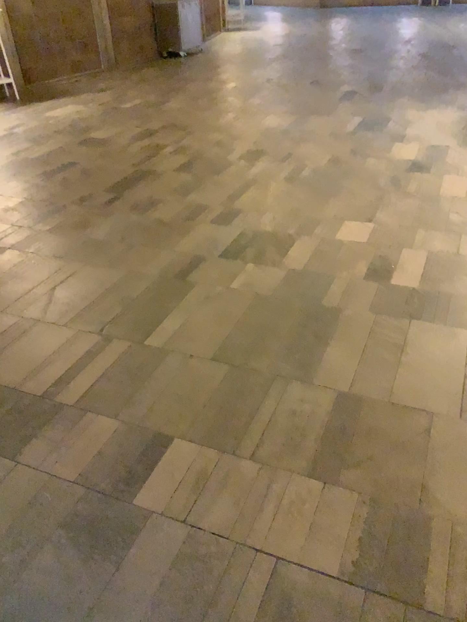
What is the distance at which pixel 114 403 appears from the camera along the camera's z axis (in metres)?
2.10

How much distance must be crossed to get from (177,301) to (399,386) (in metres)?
1.20

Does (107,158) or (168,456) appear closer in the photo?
(168,456)

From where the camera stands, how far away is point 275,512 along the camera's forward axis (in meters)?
1.64

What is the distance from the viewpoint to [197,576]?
147cm

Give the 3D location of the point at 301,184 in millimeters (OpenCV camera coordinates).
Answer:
(541, -937, 4059)

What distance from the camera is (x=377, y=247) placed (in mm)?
3107

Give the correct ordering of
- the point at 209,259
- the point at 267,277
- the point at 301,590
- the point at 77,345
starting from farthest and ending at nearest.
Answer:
the point at 209,259, the point at 267,277, the point at 77,345, the point at 301,590

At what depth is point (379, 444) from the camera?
184cm

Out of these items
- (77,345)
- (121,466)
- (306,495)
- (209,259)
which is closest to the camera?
(306,495)

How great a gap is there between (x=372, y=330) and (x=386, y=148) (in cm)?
276

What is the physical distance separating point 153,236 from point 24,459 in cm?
187

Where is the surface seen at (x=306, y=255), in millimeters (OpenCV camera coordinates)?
(441, -293, 3086)

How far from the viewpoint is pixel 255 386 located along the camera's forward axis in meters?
2.14

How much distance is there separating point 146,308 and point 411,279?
4.64ft

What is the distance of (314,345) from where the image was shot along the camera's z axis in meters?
2.34

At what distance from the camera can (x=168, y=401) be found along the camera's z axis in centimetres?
209

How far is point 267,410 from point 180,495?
49 cm

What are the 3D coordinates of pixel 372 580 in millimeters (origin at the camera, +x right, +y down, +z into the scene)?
(386, 765, 1434)

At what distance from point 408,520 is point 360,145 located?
3813 mm

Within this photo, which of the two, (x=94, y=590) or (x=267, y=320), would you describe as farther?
(x=267, y=320)

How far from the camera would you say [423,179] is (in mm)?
4004

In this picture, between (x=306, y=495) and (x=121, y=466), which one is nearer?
(x=306, y=495)
